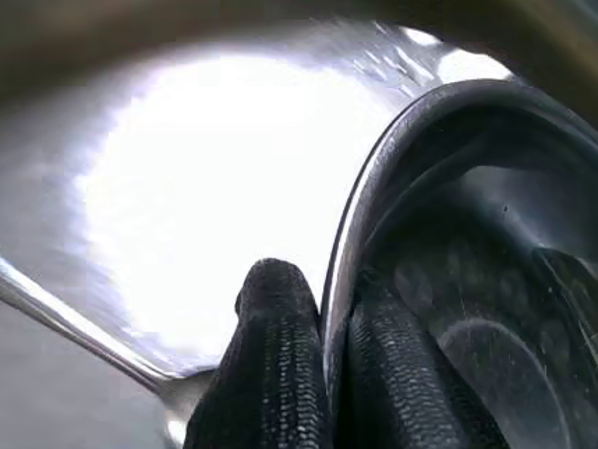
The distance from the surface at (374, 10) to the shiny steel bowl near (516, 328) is 198 mm.
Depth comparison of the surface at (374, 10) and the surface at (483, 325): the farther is the surface at (374, 10).
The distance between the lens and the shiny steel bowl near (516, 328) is 162 mm.
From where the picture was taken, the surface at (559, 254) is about 168 mm away.
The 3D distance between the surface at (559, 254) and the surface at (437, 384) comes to 118 mm.
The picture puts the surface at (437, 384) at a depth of 66 mm.
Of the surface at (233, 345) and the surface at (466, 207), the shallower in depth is the surface at (233, 345).
